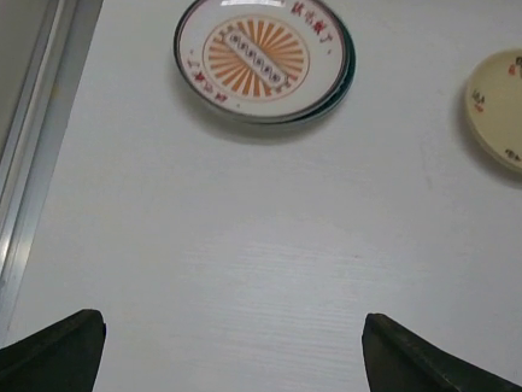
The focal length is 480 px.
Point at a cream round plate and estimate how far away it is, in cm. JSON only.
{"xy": [258, 45], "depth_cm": 50.6}
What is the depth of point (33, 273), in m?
0.432
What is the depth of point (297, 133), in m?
0.485
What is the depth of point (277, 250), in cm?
44.4
